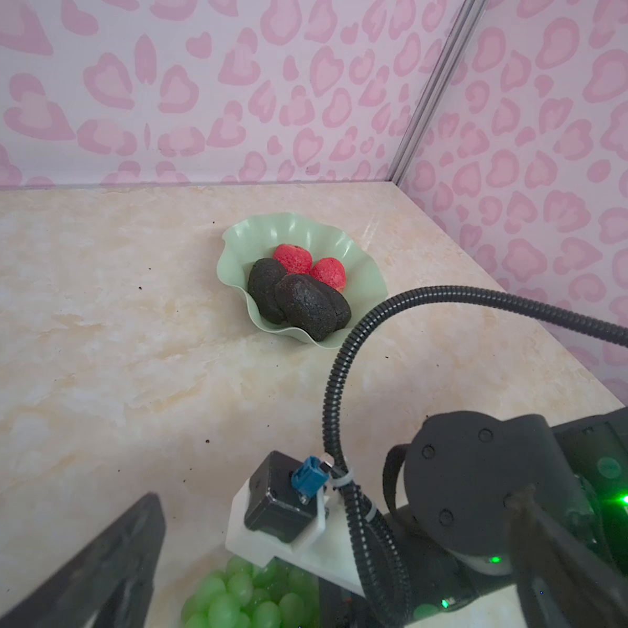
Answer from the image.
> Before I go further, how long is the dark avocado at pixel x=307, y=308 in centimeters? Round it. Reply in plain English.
The object referred to as the dark avocado at pixel x=307, y=308 is roughly 8 cm long.
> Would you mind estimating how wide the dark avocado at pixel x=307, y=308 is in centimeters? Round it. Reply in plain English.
Edge to edge, the dark avocado at pixel x=307, y=308 spans 5 cm.
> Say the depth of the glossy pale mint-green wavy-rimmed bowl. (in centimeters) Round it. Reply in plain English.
In this image, the depth of the glossy pale mint-green wavy-rimmed bowl is roughly 48 cm.
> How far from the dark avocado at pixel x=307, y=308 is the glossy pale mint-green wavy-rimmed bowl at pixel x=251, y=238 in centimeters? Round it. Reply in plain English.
A string stretched from the glossy pale mint-green wavy-rimmed bowl at pixel x=251, y=238 to the dark avocado at pixel x=307, y=308 would measure 15 cm.
